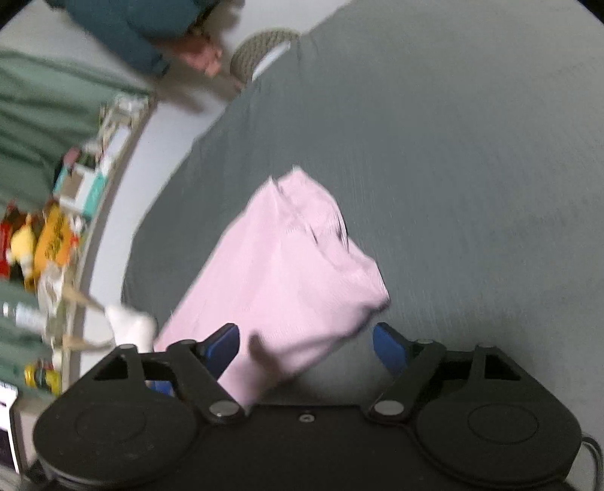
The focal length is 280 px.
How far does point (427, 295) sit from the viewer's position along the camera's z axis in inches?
5.13

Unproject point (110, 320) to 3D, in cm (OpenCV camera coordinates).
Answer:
(-38.9, 10.8, 45.0)

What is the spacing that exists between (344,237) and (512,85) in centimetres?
15.2

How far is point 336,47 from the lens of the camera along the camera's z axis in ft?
0.808

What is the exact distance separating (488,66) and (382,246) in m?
0.148

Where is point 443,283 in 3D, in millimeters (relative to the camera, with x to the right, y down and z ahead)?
(66, 9, 126)

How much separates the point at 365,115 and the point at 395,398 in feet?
0.657

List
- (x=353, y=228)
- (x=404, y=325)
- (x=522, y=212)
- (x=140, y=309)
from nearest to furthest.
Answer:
(x=522, y=212) → (x=404, y=325) → (x=353, y=228) → (x=140, y=309)

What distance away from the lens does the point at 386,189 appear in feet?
0.537

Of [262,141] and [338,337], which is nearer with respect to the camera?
[338,337]

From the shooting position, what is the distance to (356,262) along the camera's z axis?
0.529 ft

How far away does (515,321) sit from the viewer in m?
0.096

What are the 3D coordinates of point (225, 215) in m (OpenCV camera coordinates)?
(-0.093, -0.056, 0.309)

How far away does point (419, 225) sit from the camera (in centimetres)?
14.3

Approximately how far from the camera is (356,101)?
0.203 m

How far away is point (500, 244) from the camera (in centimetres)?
10.8

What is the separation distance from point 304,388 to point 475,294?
0.116m

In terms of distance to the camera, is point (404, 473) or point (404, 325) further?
point (404, 325)

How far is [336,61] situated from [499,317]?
27.8 cm

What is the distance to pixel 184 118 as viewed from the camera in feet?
3.616

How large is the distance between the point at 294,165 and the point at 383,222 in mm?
115

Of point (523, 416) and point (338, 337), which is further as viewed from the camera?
point (338, 337)

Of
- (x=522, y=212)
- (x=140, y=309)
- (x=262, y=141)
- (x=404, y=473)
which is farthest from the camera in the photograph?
(x=140, y=309)
